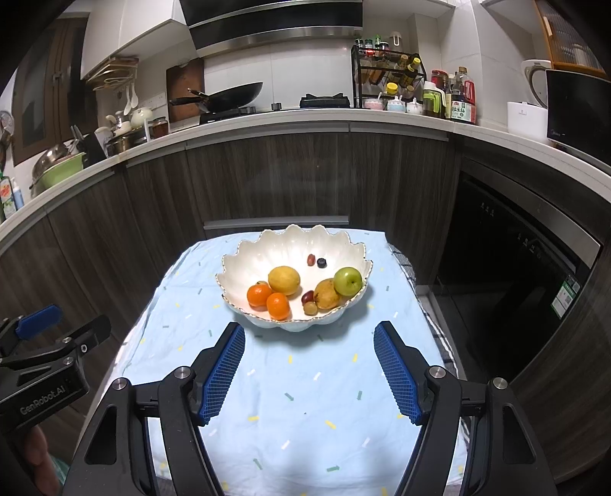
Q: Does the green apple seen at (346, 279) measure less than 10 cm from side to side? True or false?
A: true
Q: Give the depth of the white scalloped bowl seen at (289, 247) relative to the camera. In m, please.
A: Its depth is about 0.527 m.
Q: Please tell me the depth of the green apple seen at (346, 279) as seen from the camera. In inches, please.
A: Approximately 14.5 in.
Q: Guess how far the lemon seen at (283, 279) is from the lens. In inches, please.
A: The lemon seen at (283, 279) sits about 16.0 in away.
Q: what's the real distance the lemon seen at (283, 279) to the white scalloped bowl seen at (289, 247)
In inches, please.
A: About 5.4 in, straight-line.
